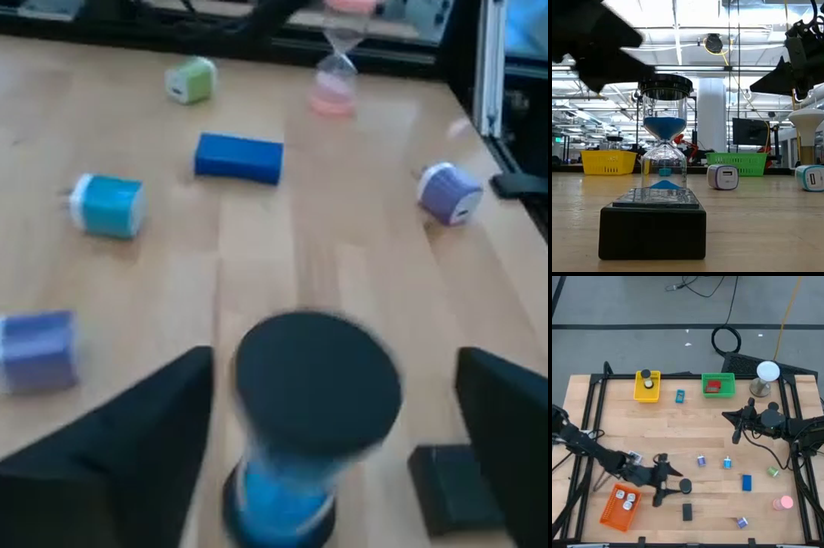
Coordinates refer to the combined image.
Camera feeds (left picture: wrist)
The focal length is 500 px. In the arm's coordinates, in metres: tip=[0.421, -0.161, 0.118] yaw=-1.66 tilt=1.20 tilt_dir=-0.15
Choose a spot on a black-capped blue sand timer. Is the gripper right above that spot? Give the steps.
Black-capped blue sand timer: at (312, 409)
Spot straight below the gripper: (318, 410)
Gap right in the image ≈ -0.001 m
Gap up in the image ≈ 0.000 m
Image right, in the arm's axes = (cos(yaw), sin(yaw)) = (cos(-1.66), sin(-1.66)) = (-0.089, -0.996)
Image up, in the arm's axes = (-sin(yaw), cos(yaw)) = (0.996, -0.089)
Move = gap right × image right + gap up × image up = -0.001 × (-0.089, -0.996) + 0.000 × (0.996, -0.089) = (0.000, 0.001) m
New position = tip + move = (0.421, -0.161) + (0.000, 0.001) = (0.421, -0.160) m
Distance to move = √(0.000² + 0.001²) = 0.001 m
Lined up (within 0.02 m)? 0.001 < 0.02, so yes
